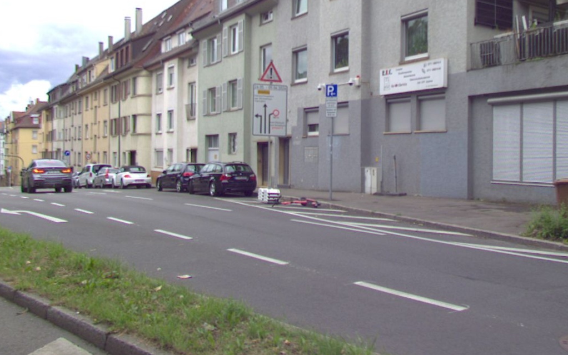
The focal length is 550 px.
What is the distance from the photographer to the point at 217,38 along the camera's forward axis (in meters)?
33.0

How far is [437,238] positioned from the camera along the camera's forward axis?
10.8 metres

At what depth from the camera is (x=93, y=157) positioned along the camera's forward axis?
58.5 m

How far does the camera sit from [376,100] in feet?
66.5

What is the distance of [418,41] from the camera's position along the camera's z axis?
740 inches

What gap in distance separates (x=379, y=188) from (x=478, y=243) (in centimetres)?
1020

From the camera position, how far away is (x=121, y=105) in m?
48.7

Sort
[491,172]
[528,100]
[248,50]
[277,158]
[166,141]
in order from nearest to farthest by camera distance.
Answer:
1. [528,100]
2. [491,172]
3. [277,158]
4. [248,50]
5. [166,141]

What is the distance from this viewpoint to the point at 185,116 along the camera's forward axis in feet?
124

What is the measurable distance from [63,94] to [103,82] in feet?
105

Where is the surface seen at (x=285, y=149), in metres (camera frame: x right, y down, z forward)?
(0.13, -1.32, 26.59)

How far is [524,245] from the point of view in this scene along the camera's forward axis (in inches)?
370

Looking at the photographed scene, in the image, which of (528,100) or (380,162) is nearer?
(528,100)

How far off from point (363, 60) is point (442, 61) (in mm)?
3984

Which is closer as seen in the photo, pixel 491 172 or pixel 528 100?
pixel 528 100

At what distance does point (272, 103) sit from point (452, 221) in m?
8.91

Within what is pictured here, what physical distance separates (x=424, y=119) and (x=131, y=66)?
34123 millimetres

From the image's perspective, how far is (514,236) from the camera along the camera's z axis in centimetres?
1005

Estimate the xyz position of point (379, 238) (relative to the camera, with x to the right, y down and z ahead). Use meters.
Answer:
(1.85, 1.14, 10.60)

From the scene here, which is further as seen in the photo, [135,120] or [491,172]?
[135,120]

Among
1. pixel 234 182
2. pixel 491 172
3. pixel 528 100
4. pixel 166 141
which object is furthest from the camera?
pixel 166 141

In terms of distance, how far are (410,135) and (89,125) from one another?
160ft

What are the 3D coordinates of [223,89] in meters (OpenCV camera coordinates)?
(-3.38, -4.83, 31.30)
